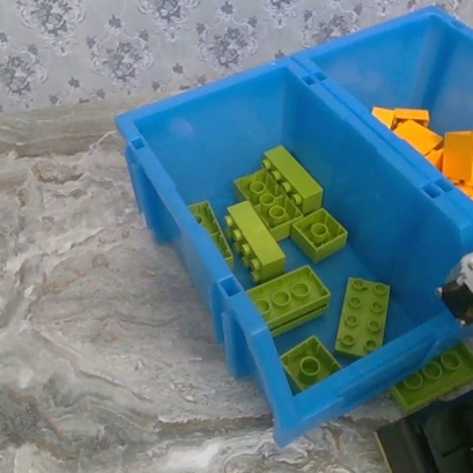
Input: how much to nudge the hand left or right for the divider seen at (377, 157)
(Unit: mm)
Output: 101 mm to the right.
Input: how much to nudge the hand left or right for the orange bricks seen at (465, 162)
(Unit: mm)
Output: 201 mm to the right.
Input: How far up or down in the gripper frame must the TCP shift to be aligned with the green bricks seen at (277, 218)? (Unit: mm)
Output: 111 mm down.
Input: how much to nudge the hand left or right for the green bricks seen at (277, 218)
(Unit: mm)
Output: 41 mm to the right.
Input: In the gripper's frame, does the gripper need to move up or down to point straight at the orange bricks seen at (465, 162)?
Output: Down.
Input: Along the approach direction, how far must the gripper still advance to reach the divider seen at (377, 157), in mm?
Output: 276 mm.
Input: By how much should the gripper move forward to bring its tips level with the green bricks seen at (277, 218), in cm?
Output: 32.6 cm.
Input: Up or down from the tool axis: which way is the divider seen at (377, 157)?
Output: Down.
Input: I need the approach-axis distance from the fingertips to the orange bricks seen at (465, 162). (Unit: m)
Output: 0.358 m.
